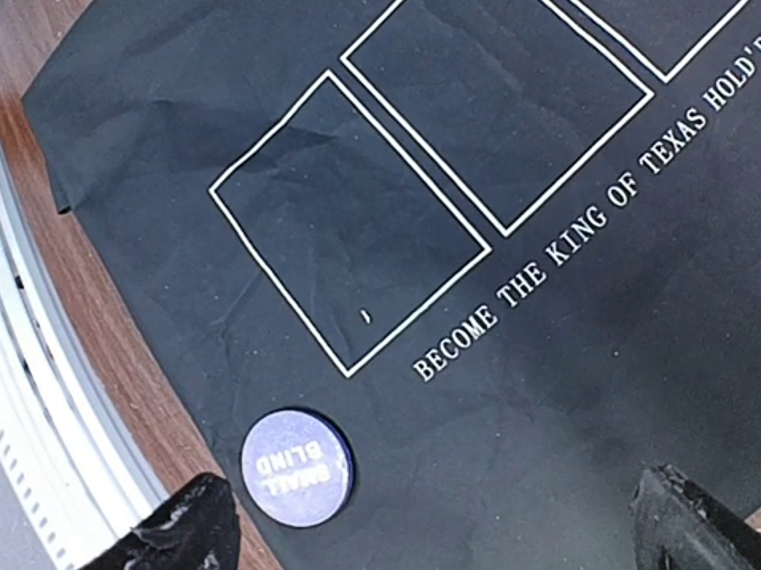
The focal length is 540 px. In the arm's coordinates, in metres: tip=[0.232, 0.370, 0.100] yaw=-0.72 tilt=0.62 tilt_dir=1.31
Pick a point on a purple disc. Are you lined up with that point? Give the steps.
Purple disc: at (296, 459)
Going straight down, the gripper lands at: (510, 414)
Error right in the image ≈ -0.081 m
Error up in the image ≈ -0.023 m
Image right, in the arm's axes = (cos(yaw), sin(yaw)) = (cos(-0.72), sin(-0.72)) = (0.752, -0.659)
Image up, in the arm's axes = (-sin(yaw), cos(yaw)) = (0.659, 0.752)
Move = error right × image right + error up × image up = -0.081 × (0.752, -0.659) + (-0.023) × (0.659, 0.752) = (-0.076, 0.036) m
Goal = tip + move = (0.232, 0.370) + (-0.076, 0.036) = (0.156, 0.406) m
Length of the move = √((-0.076)² + 0.036²) = 0.084 m
Lined up (within 0.02 m)? 0.084 ≥ 0.02, so no
